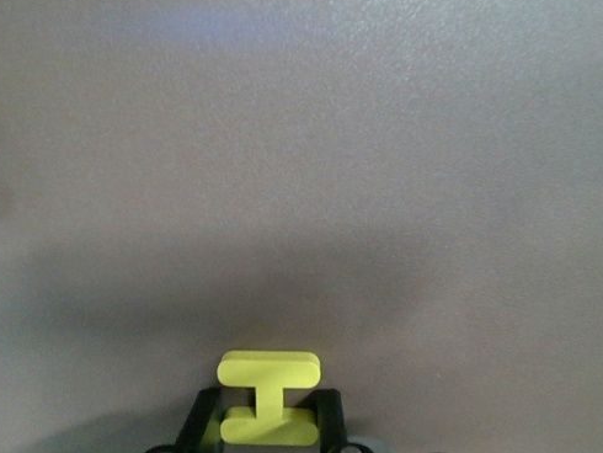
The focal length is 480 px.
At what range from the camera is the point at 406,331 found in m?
0.148

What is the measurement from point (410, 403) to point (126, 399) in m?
0.094

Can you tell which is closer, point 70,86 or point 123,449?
point 70,86

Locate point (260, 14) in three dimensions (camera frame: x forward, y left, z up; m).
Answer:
(0.133, 0.011, 0.059)

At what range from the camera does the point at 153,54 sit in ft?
0.447

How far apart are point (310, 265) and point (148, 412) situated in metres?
0.075

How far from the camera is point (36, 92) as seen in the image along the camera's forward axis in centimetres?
13.9

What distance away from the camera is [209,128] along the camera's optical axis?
0.139 meters

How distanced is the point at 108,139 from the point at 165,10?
4.0 centimetres

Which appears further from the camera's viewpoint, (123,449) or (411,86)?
(123,449)

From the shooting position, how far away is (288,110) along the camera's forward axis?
0.138 meters

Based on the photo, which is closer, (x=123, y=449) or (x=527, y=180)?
(x=527, y=180)

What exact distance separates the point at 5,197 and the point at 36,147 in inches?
0.75

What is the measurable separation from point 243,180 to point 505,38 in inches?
3.28

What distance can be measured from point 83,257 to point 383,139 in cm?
9.9

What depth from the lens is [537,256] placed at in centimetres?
14.2

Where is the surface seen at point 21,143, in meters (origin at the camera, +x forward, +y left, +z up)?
(0.142, 0.084, 0.025)

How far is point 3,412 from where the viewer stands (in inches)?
6.26

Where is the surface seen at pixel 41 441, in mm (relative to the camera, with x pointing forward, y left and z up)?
(161, 90, -74)

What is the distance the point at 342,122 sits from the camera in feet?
0.452

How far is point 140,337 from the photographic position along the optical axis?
0.499 feet
